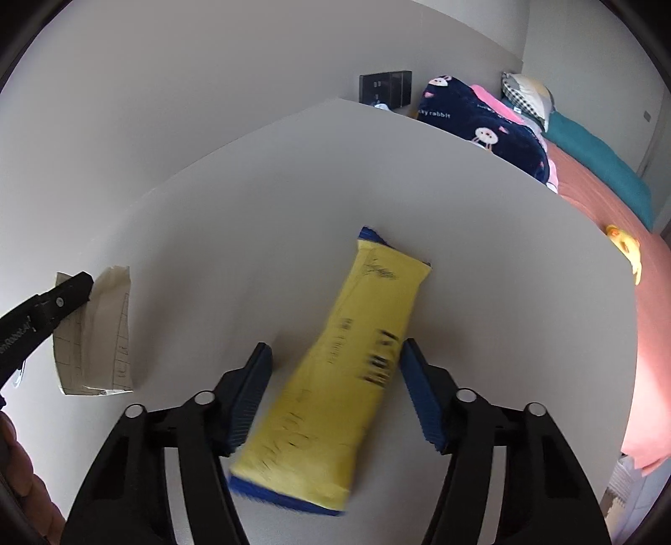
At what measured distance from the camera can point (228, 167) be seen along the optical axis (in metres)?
0.229

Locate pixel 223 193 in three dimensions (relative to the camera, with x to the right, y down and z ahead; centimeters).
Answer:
(-9.8, -7.8, 20.3)

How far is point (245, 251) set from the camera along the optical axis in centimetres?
16.5

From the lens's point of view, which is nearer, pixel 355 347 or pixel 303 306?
pixel 355 347

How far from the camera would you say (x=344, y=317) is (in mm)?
121

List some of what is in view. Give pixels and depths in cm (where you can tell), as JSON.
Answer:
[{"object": "bed", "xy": [596, 185]}, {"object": "black socket plate", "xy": [386, 86], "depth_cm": 38.0}, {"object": "yellow duck toy", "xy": [627, 247]}]

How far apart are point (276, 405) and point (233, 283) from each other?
82mm

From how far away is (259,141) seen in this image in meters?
0.259

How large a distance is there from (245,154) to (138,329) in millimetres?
206

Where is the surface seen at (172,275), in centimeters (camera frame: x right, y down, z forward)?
(-11.4, -0.5, 15.6)

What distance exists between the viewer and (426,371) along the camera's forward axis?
0.090 metres

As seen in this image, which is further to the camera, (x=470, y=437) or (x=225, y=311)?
(x=225, y=311)

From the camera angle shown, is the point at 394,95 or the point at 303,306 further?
the point at 394,95

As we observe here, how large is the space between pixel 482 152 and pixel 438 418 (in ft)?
1.013

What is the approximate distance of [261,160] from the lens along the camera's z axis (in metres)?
0.232

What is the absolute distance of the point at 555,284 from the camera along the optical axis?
0.475 ft

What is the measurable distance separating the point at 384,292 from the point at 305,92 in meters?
0.326

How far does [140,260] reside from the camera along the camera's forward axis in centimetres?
16.5
